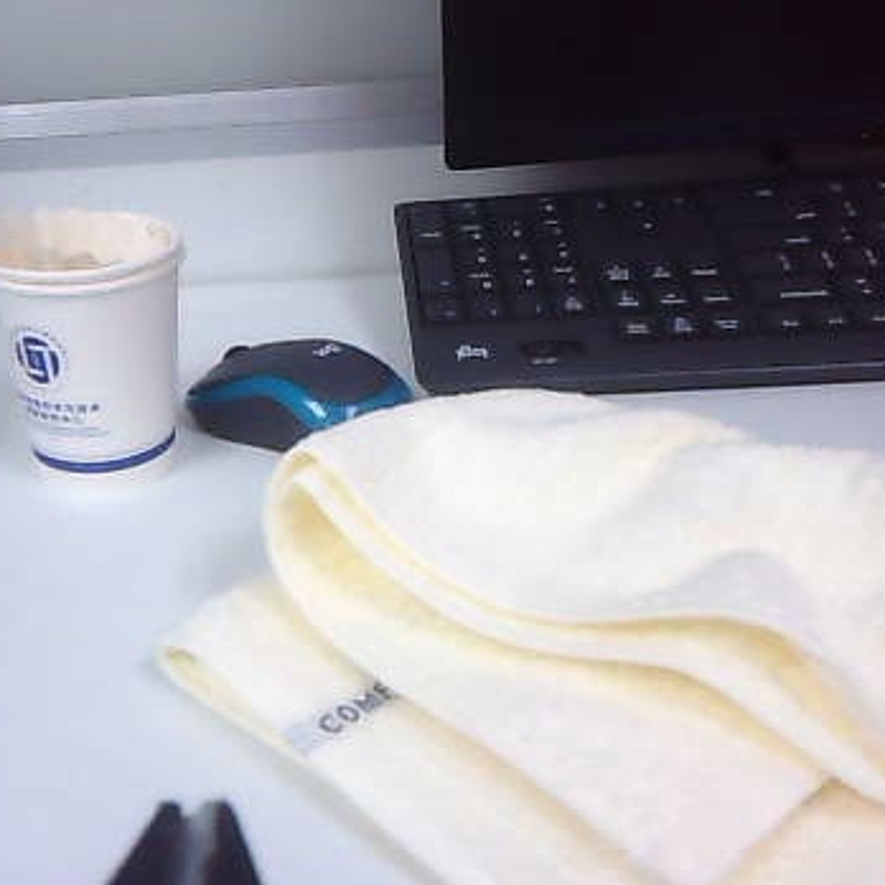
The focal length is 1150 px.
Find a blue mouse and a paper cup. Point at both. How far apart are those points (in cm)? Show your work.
Blue mouse: pixel (293, 390), depth ≈ 44.7 cm
Paper cup: pixel (85, 342), depth ≈ 39.7 cm
Offset in the image plane ≈ 7.3 cm
Depth offset = 44.7 - 39.7 = 5.0 cm
Total distance = √(offset in the image plane² + depth offset²) = √(7.3² + 5.0²) = 8.8 cm
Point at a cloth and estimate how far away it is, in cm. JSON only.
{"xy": [672, 670], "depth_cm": 28.7}
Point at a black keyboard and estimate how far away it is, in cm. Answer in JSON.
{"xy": [766, 270], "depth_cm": 53.2}
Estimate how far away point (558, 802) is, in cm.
26.7
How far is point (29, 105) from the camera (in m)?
0.619
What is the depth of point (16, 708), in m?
0.327
